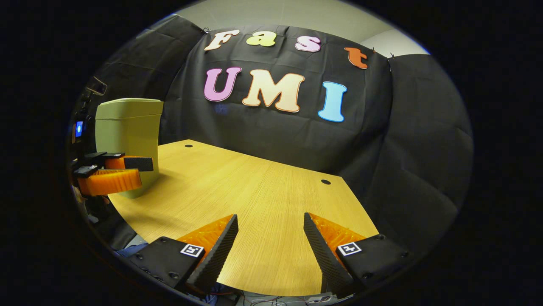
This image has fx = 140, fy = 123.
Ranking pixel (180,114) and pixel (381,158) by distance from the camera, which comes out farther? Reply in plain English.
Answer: Pixel (180,114), it's more distant.
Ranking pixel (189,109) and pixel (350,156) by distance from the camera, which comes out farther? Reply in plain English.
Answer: Pixel (189,109), it's more distant.
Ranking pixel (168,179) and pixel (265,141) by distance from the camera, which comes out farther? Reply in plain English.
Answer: Pixel (265,141), it's more distant.
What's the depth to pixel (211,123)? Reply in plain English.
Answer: About 909 mm from the camera.
